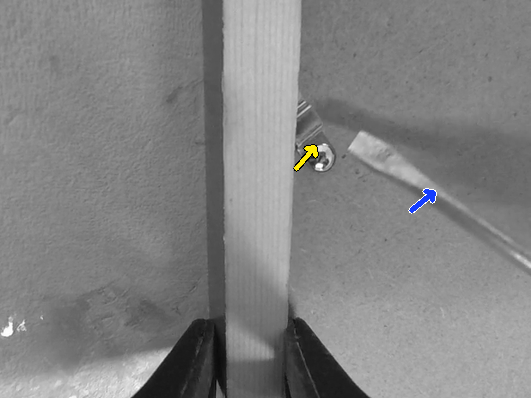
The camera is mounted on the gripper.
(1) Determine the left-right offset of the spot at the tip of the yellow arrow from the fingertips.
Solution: Right: 1.6 centimetres.
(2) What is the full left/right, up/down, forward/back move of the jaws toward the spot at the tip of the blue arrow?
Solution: Right: 5.3 centimetres, up: 3.4 centimetres and forward: 2.2 centimetres.
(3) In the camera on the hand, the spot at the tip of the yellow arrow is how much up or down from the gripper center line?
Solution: Up: 4.9 centimetres.
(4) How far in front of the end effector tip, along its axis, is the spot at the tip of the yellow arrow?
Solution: 1.6 centimetres.
